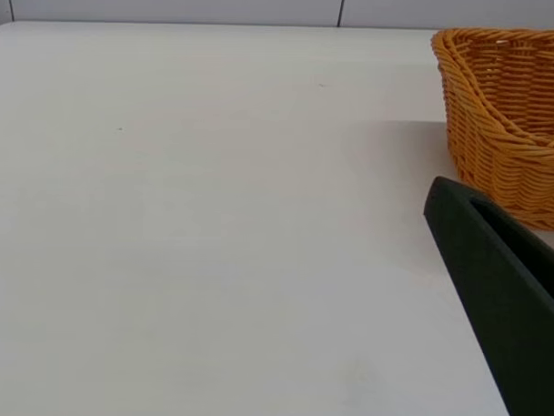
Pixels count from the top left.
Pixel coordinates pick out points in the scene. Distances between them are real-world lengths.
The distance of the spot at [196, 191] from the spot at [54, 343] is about 0.17 m.
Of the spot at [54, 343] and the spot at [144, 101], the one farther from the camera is the spot at [144, 101].
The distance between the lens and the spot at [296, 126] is 0.55 m.
